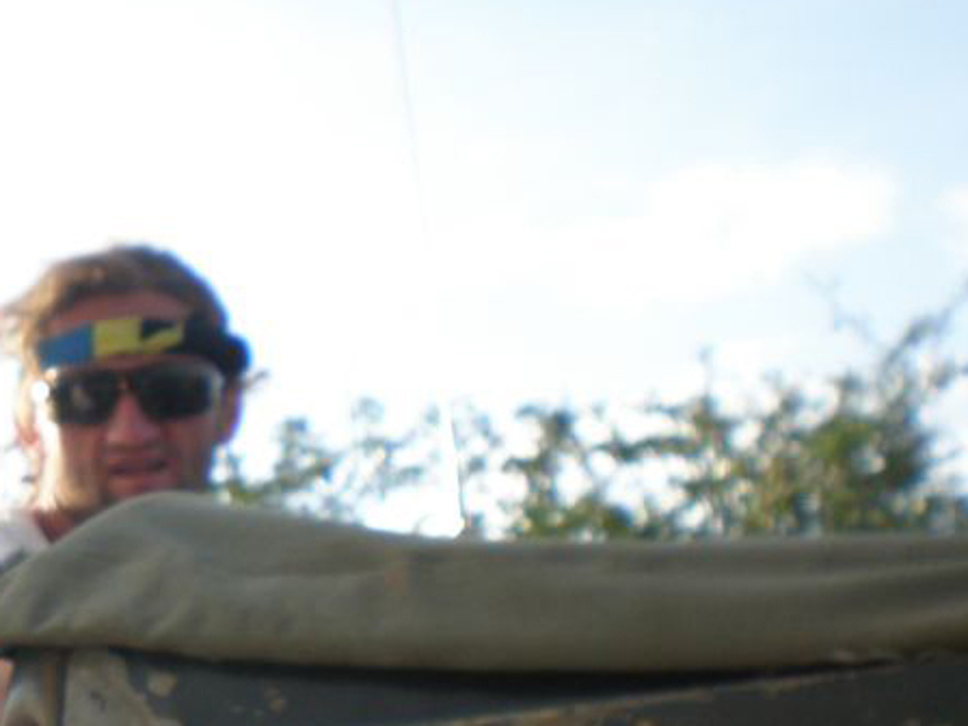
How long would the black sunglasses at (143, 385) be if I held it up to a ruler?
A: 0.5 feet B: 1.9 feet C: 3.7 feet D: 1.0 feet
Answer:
A
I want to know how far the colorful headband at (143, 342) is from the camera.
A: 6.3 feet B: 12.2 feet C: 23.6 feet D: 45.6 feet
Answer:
B
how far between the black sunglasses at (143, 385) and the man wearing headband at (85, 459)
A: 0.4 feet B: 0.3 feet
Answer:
B
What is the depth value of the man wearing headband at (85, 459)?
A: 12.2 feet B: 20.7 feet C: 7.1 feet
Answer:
A
